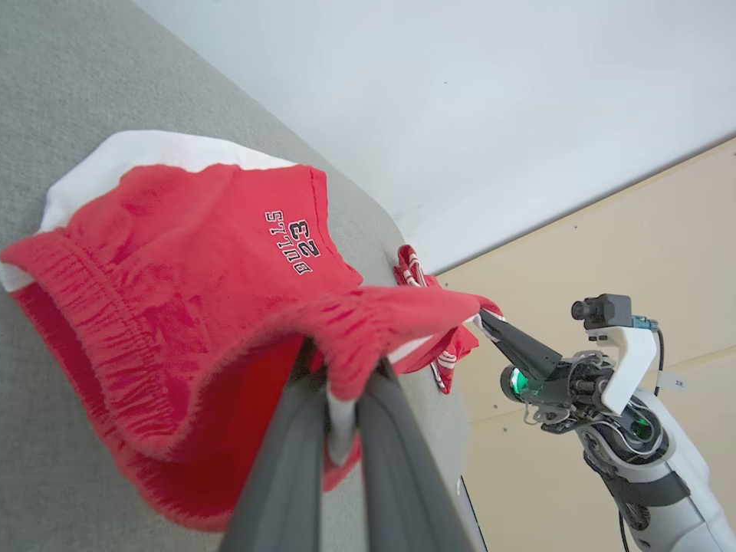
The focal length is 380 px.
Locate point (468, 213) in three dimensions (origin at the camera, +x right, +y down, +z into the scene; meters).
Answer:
(0.298, -0.190, 1.169)

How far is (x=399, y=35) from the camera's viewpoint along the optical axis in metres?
0.588

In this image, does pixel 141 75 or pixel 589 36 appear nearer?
pixel 141 75

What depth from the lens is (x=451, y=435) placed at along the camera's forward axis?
1.764 ft

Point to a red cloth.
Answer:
(412, 269)

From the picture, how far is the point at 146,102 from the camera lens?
24.3 cm

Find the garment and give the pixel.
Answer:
(185, 253)

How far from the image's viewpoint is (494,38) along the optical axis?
649 millimetres

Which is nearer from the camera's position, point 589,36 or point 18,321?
point 18,321

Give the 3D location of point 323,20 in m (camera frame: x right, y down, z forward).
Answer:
(-0.063, -0.370, 0.524)

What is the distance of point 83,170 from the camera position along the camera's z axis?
0.566 ft

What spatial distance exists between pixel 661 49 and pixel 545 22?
0.321 meters

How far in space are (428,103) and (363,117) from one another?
133 mm

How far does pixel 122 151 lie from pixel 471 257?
55.54 inches

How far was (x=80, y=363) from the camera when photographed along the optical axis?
142 millimetres

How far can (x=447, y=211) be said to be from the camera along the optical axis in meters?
1.127

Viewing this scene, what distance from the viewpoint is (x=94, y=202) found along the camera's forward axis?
167 mm

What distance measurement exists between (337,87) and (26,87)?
1.762 ft

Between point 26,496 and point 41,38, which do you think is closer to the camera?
point 26,496
